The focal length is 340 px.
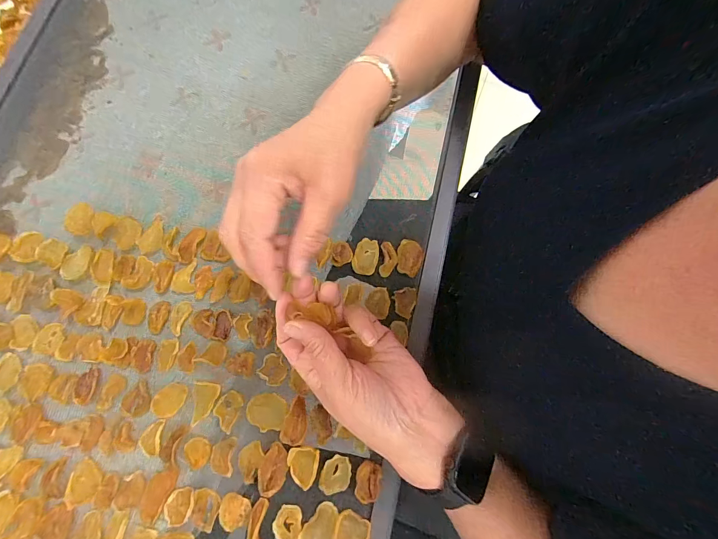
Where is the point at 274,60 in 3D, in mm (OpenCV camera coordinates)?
(-98, -243, 401)

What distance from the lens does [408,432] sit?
0.753 feet

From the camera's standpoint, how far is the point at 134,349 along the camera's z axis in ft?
1.028

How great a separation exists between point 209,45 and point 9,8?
0.808ft

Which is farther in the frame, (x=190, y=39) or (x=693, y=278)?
(x=190, y=39)

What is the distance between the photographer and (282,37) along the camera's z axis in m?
0.406

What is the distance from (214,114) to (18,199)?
0.220m

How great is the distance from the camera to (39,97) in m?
0.378

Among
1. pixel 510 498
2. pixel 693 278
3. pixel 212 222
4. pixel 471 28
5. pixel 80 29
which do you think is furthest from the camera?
pixel 80 29

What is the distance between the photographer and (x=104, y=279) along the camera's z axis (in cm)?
33.1

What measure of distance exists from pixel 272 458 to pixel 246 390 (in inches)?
2.41

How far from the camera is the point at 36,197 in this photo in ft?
1.181

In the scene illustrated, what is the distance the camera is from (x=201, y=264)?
33.7 cm

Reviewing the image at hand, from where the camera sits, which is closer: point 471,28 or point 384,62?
point 384,62

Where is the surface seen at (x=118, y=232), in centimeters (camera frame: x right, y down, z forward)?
(-23.6, -3.7, 33.9)

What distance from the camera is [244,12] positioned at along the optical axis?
1.367 ft

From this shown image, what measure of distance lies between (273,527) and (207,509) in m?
0.057

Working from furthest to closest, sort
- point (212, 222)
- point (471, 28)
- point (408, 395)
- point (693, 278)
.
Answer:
point (212, 222) > point (471, 28) > point (408, 395) > point (693, 278)

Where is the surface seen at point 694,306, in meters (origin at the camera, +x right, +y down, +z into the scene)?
(0.164, 0.018, 0.168)

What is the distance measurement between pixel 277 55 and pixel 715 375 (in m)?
0.465

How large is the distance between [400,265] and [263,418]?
0.605 ft

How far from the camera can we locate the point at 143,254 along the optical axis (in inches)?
13.22
